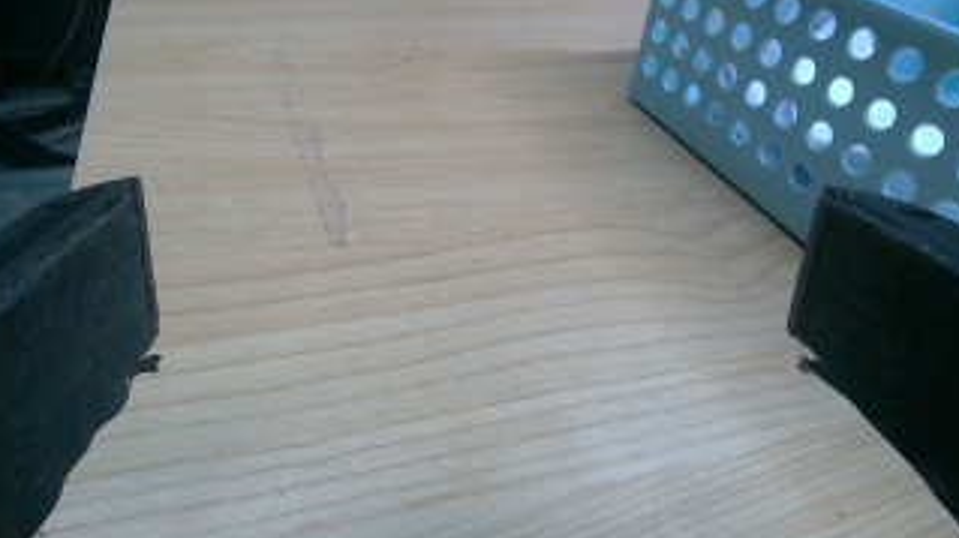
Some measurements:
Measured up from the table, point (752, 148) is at 2.0 cm.
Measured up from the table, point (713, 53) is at 4.4 cm.
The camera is 13.4 cm above the table.
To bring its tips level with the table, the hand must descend 6.5 cm.
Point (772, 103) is 4.0 cm above the table.
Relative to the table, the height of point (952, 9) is 4.6 cm.
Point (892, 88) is 6.5 cm above the table.
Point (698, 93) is 2.6 cm above the table.
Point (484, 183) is 0.0 cm above the table.
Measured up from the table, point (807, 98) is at 4.8 cm.
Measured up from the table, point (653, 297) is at 0.0 cm.
